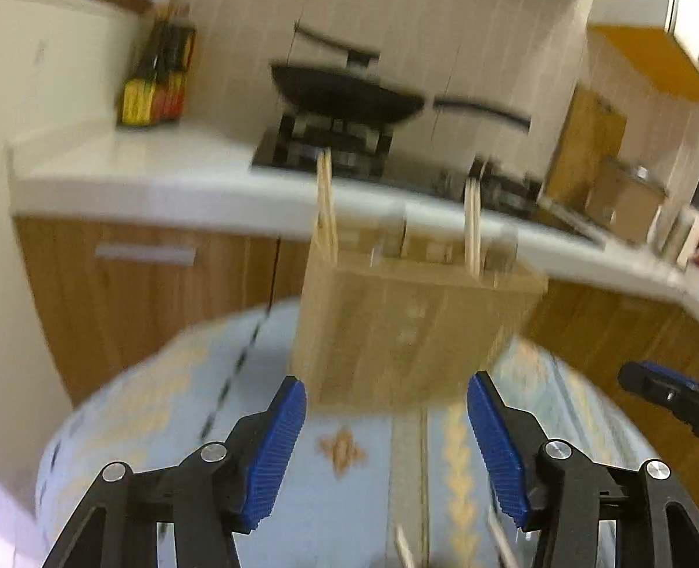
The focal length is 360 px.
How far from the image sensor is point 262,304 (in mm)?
470

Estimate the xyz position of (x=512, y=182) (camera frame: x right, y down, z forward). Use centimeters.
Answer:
(37.4, -24.1, 74.7)

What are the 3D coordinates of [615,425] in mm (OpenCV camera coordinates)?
(331, 179, 332)

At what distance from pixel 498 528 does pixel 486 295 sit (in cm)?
18.5

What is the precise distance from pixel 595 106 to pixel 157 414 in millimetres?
1460

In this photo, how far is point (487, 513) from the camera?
0.224 metres

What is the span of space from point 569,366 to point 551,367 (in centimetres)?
41.8

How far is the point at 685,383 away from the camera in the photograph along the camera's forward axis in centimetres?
12.6

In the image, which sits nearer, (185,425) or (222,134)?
(185,425)

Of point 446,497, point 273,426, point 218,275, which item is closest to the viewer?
point 273,426

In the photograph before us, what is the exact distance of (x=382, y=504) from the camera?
22.2 centimetres

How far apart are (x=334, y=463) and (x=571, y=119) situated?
1.265 m

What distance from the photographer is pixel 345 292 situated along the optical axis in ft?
0.721

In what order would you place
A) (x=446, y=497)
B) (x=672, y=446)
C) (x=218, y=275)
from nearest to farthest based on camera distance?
1. (x=446, y=497)
2. (x=218, y=275)
3. (x=672, y=446)

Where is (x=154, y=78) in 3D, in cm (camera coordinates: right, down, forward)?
(-40.0, -40.7, 55.0)

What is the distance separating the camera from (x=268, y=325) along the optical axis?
1.190ft

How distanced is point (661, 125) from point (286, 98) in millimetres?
1492

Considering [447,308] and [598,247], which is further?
[598,247]

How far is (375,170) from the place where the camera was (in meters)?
0.614

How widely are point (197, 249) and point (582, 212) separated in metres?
1.222

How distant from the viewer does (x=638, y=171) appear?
778 millimetres

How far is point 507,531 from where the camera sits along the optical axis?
209 millimetres
